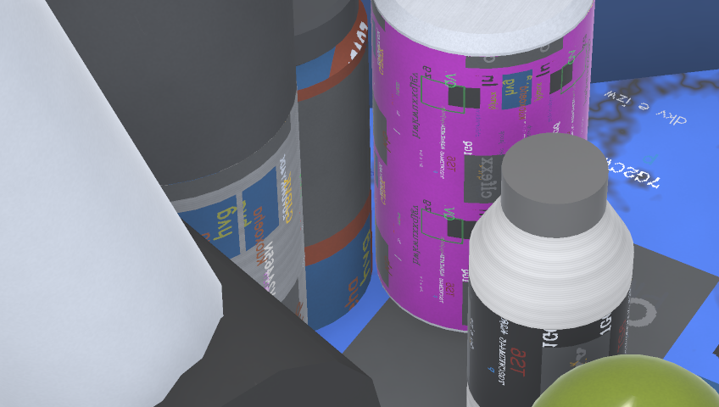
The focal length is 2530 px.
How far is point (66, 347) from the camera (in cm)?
52.4
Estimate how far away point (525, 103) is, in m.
0.73
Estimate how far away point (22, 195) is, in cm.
48.6
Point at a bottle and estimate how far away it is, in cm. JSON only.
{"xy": [545, 273], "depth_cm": 71.1}
